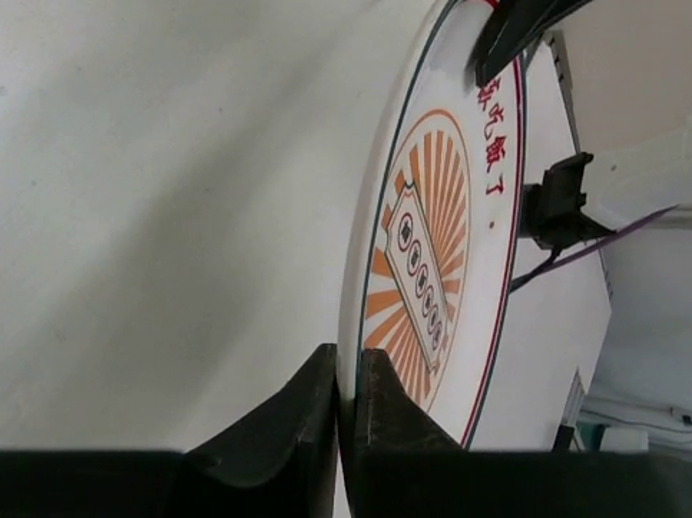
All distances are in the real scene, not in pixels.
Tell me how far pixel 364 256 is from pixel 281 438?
0.05 metres

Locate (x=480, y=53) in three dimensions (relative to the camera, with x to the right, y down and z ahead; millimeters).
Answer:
(45, -68, 188)

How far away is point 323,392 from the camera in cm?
10.7

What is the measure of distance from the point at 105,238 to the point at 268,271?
0.400ft

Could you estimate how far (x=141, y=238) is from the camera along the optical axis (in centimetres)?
33.2

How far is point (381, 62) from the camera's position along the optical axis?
505 millimetres

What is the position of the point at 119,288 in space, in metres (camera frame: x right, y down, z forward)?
(-0.127, 0.017, 0.322)

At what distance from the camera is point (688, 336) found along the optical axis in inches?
46.69

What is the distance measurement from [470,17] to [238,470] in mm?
157

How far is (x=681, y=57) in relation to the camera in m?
0.74

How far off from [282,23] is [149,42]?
0.11m

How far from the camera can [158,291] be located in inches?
13.39

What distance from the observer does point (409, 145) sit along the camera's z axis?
6.48 inches

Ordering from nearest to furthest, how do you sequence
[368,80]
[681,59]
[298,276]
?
1. [298,276]
2. [368,80]
3. [681,59]

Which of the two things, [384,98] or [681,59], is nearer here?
[384,98]

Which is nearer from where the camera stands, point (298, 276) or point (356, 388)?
point (356, 388)

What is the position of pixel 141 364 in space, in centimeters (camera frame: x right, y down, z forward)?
(-12.0, 6.2, 33.2)

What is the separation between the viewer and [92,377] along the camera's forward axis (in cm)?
31.0

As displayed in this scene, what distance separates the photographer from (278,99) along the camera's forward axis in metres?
0.41

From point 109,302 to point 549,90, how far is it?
69.5cm

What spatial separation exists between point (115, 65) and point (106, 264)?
109 mm

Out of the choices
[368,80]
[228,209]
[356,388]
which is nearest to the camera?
[356,388]

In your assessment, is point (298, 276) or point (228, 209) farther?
point (298, 276)
